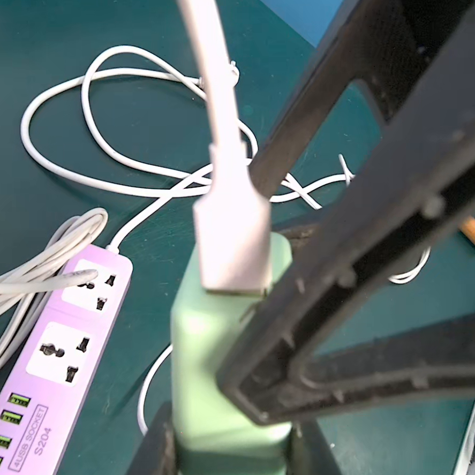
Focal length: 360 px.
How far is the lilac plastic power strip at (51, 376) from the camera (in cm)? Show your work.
Actual span ≈ 4.9 cm
Opposite edges: (17, 359), (86, 394)
Span in the image = √((86 − 17)² + (394 − 359)²) = 77 px
Distance = focal length × actual span / span in the image = 360 × 4.9 / 77 = 22.9 cm
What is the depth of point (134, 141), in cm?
38.7
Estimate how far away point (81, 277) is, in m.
0.27
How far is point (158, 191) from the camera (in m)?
0.34
